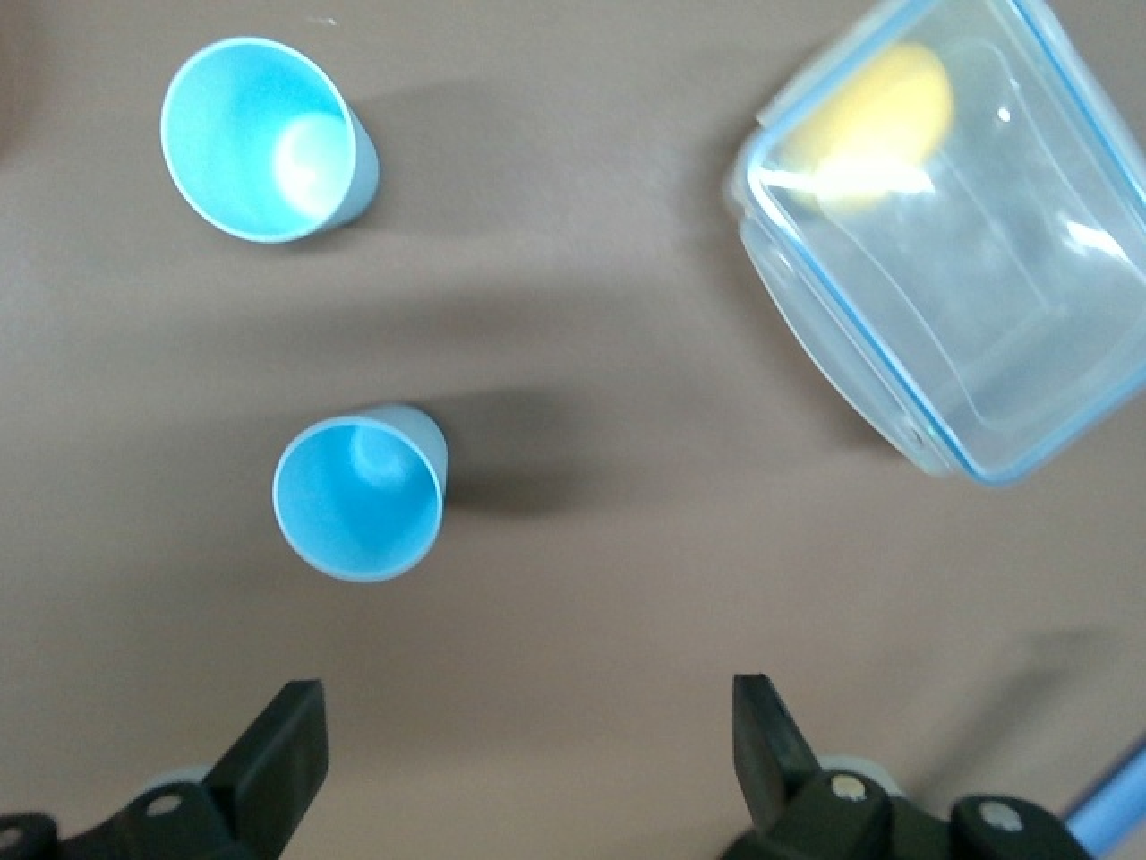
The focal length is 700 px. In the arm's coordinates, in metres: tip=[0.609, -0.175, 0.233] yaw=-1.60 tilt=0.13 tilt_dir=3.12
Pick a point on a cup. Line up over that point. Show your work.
Cup: at (269, 153)
Spot straight below the gripper: (553, 437)
Offset right in the picture ≈ -0.140 m
Offset up in the picture ≈ 0.151 m
Picture right, in the arm's axes = (cos(yaw), sin(yaw)) = (cos(-1.60), sin(-1.60)) = (-0.029, -1.000)
Picture up, in the arm's axes = (-sin(yaw), cos(yaw)) = (1.000, -0.029)
Move = offset right * picture right + offset up * picture up = -0.140 * (-0.029, -1.000) + 0.151 * (1.000, -0.029) = (0.155, 0.136) m
Goal = tip + move = (0.609, -0.175) + (0.155, 0.136) = (0.764, -0.039) m
Length of the move = sqrt(0.155^2 + 0.136^2) = 0.206 m
Lined up before moving (within 0.02 m)? 0.206 >= 0.02, so no
